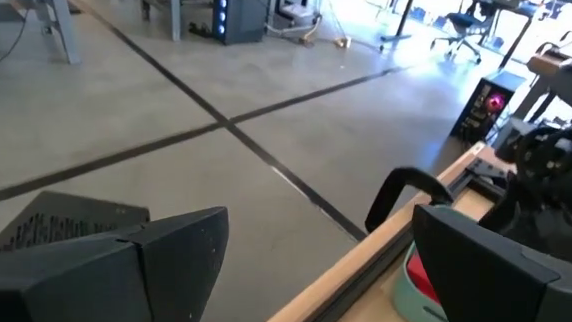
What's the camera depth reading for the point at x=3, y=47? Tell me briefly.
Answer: Looks like 2.37m.
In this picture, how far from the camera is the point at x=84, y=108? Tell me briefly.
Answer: Looks like 1.97m.
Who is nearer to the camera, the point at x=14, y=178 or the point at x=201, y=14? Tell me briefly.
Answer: The point at x=14, y=178 is closer to the camera.
